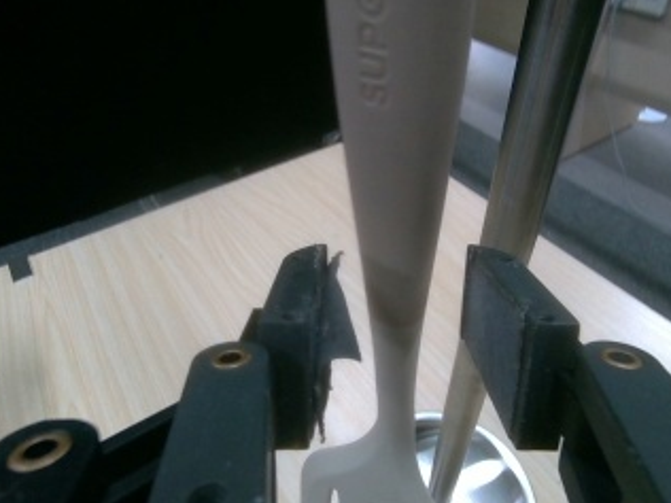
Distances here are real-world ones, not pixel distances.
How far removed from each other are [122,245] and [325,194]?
0.885ft

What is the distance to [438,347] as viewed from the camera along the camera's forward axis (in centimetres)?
45.9

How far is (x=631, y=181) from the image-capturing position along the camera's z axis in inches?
75.16

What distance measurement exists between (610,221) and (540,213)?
73.01 inches

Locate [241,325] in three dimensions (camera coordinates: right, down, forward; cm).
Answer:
(-9.7, 7.7, 47.9)

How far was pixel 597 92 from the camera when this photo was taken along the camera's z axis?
188.1cm

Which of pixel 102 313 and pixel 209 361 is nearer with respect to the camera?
pixel 209 361

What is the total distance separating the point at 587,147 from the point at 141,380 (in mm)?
2240

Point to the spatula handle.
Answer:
(398,155)

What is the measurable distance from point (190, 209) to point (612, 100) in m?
2.080

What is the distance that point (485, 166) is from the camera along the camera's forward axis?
2.038m

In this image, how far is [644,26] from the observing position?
1512mm

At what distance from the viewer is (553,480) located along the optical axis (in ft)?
1.184

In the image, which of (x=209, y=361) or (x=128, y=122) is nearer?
(x=209, y=361)

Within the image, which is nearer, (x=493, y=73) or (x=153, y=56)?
(x=153, y=56)

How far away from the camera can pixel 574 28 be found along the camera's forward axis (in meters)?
0.115

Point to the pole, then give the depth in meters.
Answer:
(529, 132), 0.136 meters

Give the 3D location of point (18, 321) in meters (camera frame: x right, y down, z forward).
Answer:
(-0.334, 0.074, 0.494)

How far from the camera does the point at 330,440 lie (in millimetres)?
392
